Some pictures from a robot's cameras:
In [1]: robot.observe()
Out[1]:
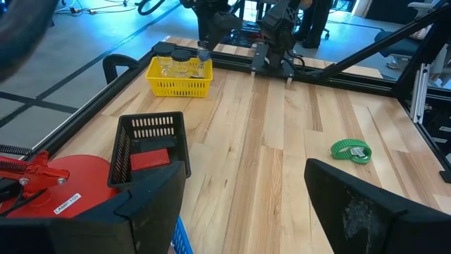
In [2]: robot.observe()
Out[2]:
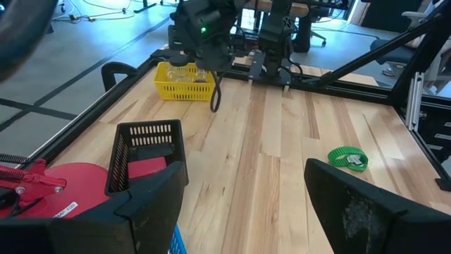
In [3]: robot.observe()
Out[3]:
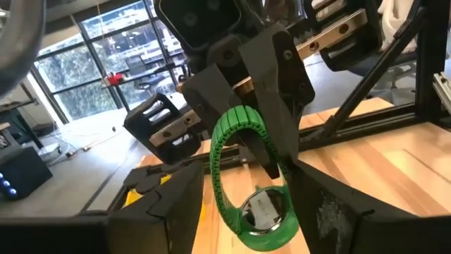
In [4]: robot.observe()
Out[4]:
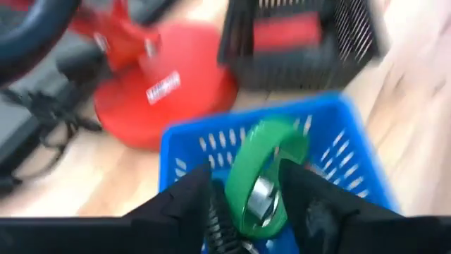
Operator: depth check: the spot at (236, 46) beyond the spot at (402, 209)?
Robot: Yes
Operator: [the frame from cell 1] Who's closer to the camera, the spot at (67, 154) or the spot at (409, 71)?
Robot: The spot at (67, 154)
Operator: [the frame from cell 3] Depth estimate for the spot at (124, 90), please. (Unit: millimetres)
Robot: 4461 mm
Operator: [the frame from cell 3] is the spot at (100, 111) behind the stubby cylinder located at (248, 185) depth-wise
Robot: Yes
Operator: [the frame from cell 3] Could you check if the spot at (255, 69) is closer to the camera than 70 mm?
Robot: No
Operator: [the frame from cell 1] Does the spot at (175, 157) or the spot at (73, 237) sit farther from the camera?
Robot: The spot at (175, 157)
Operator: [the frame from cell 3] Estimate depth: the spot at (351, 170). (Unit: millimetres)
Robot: 434 mm
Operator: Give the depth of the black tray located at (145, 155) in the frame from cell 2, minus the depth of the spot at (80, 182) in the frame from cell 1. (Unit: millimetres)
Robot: 84 mm
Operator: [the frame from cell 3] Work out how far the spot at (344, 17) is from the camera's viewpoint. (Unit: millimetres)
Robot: 142 mm
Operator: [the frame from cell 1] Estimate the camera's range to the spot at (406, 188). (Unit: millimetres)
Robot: 402 mm
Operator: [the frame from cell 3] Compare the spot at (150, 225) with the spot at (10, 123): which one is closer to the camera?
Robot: The spot at (150, 225)
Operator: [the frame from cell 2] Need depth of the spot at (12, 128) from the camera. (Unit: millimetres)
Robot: 1660 mm
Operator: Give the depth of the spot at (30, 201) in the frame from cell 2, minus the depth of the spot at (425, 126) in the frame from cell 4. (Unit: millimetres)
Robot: 116 mm
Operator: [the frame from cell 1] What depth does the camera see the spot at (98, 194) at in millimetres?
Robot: 321 mm
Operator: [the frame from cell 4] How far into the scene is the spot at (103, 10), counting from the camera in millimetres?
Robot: 161 mm
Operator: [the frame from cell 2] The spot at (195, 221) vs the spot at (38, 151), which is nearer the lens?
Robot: The spot at (195, 221)
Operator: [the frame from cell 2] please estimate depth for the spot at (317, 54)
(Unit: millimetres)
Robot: 2961 mm
